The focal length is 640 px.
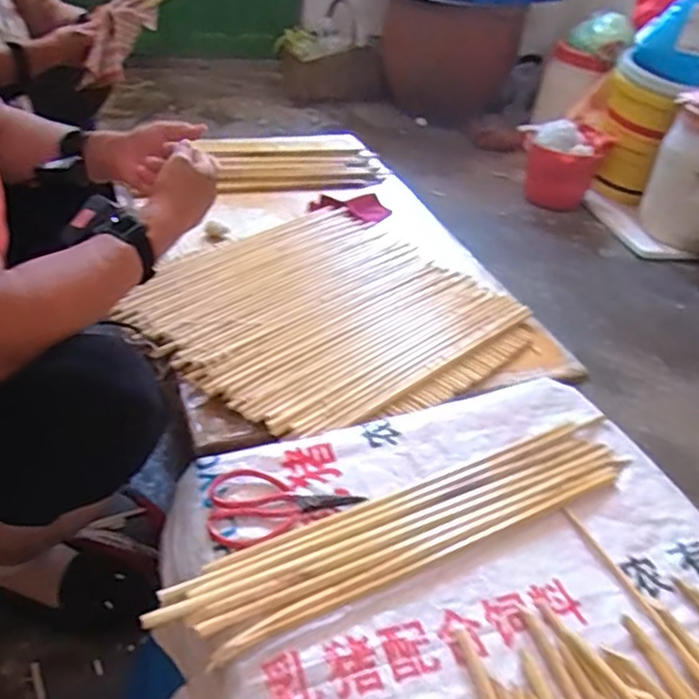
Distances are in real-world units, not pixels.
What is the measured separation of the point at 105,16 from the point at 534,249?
107.2 centimetres

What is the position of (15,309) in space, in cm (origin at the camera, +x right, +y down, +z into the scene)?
(-27.3, -3.3, 52.4)

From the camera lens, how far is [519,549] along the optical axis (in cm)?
57.8

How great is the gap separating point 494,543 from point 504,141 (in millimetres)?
1674

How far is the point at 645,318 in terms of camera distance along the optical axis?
139.5 cm

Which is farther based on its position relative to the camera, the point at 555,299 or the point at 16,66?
the point at 555,299

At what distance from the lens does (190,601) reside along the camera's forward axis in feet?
1.629

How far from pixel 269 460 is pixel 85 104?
1.076m

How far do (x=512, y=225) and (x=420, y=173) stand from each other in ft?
1.230

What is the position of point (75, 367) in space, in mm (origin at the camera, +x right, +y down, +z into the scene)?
(-234, 15, 548)

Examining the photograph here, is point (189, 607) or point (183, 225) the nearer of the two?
point (189, 607)

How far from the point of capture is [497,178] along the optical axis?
1898 mm

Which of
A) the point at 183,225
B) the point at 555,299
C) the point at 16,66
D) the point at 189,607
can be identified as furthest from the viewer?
the point at 555,299

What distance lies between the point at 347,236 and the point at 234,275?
23.0 cm

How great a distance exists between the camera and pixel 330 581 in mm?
530

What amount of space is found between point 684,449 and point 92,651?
3.160ft

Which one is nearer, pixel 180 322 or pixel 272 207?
pixel 180 322

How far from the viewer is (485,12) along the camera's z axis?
6.237 ft

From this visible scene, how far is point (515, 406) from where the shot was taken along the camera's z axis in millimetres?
719

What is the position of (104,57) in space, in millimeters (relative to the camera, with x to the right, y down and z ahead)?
(-459, -547, 1205)

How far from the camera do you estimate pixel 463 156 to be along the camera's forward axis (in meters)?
2.010

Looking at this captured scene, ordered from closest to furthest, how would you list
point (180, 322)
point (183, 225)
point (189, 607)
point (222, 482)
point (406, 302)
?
point (189, 607) → point (222, 482) → point (183, 225) → point (180, 322) → point (406, 302)

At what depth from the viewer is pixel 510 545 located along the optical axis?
578mm
